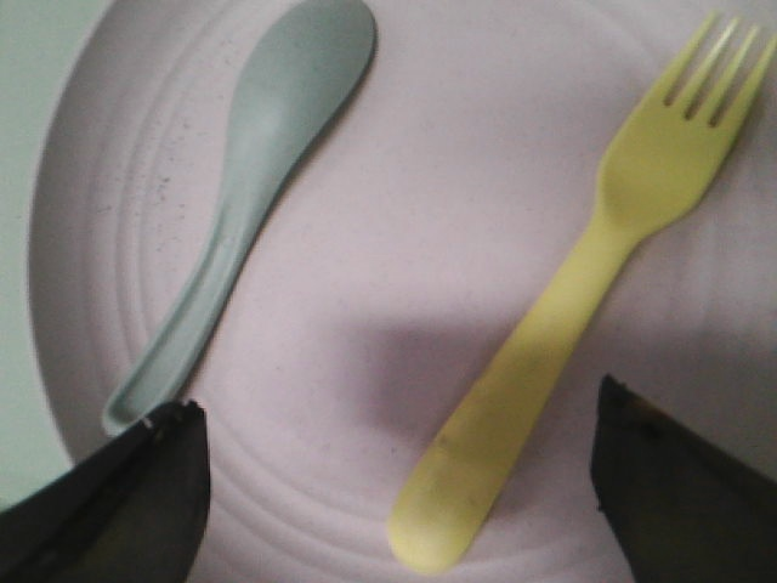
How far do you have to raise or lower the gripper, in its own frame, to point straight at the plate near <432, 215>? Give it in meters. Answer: Move the gripper 0.03 meters up.
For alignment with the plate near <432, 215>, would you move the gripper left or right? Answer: Hmm, right.
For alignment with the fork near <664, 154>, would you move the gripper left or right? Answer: Hmm, right.
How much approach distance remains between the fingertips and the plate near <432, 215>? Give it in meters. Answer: That'd be 0.07 meters.
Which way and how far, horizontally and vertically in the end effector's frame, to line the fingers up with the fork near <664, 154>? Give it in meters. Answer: Move 0.07 meters right and 0.05 meters up.
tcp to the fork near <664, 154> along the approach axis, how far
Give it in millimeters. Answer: 55 millimeters forward.
